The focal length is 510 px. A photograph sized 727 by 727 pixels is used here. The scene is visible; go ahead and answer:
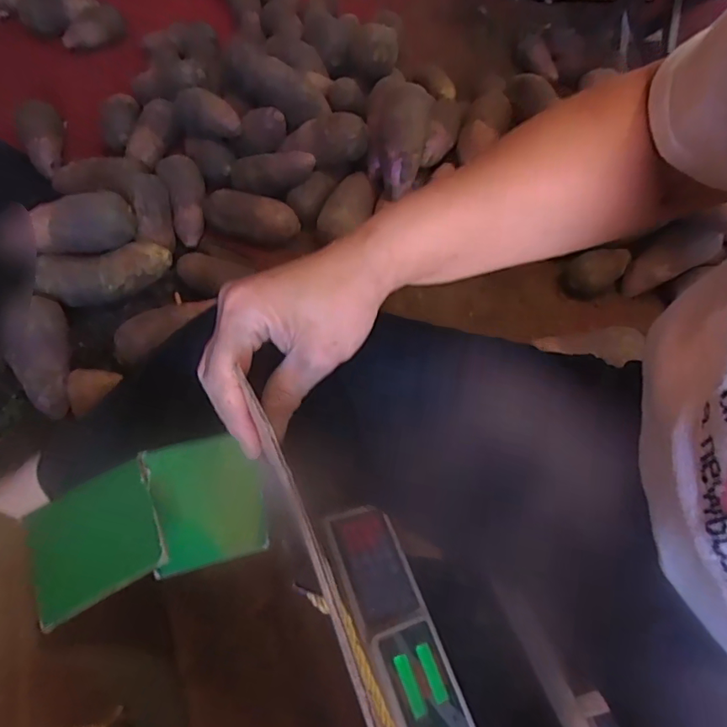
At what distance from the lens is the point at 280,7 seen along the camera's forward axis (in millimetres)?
1073

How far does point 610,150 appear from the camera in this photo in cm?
28.3

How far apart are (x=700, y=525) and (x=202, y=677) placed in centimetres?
41.6

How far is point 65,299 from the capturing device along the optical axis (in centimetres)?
72.9

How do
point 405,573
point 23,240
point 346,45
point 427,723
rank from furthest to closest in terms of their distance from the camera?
point 346,45, point 23,240, point 405,573, point 427,723

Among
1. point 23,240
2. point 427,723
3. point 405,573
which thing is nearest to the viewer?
point 427,723

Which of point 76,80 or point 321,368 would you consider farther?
point 76,80

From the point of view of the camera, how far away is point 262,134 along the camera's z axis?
80.9 cm

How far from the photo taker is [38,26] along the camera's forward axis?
1.026 meters

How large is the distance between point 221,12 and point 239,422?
4.358 feet

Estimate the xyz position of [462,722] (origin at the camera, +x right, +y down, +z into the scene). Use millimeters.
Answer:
(99, 361, 515)

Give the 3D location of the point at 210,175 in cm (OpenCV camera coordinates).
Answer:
(-26.0, -32.0, 87.3)

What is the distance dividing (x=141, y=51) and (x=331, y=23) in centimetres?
39.7

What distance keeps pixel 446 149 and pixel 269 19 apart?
1.706 feet

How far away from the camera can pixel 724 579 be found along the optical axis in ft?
0.669

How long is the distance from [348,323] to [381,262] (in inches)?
1.51

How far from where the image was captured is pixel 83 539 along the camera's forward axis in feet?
0.940

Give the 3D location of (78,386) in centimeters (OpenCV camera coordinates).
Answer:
(-35.3, 2.9, 63.5)

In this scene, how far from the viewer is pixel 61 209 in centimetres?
69.8

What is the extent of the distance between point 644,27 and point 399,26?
593mm

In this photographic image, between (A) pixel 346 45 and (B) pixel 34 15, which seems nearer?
(A) pixel 346 45

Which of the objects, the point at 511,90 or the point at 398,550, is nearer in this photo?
the point at 398,550

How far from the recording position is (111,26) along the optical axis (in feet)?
3.399
